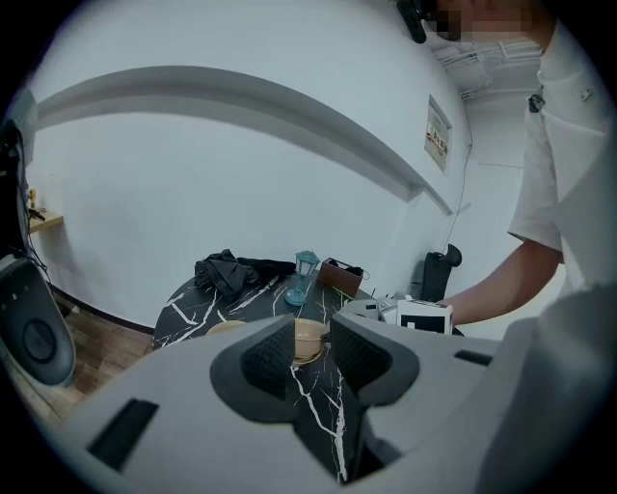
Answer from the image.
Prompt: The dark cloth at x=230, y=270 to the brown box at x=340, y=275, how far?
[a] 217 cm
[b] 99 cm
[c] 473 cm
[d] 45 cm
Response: d

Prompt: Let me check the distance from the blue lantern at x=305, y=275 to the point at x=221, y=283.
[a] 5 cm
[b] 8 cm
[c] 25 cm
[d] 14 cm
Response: c

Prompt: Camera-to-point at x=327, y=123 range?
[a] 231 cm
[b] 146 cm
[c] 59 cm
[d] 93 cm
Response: c

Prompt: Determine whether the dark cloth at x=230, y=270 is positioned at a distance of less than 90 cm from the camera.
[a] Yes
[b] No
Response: a

